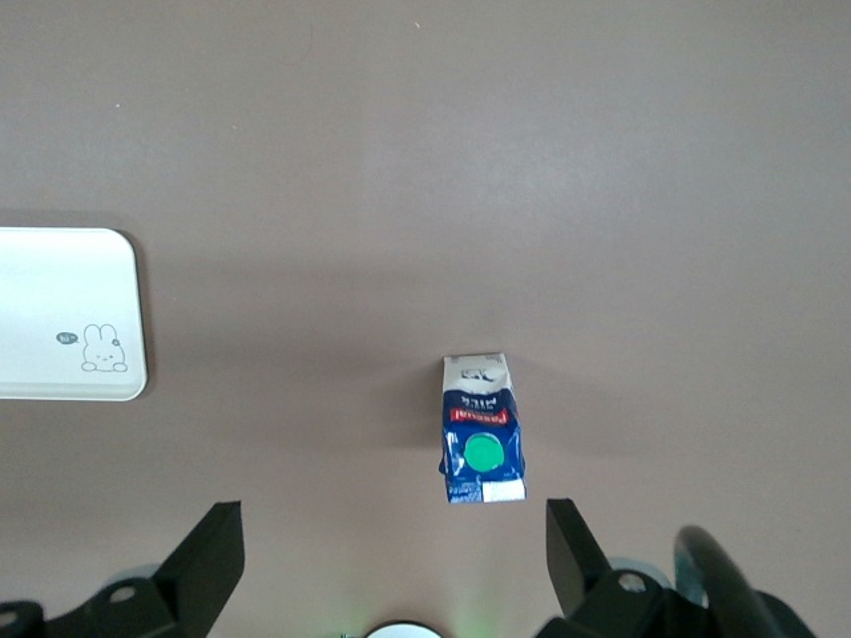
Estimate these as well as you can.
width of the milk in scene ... 7 centimetres
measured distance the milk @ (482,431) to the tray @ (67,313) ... 54 centimetres
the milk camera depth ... 46 centimetres
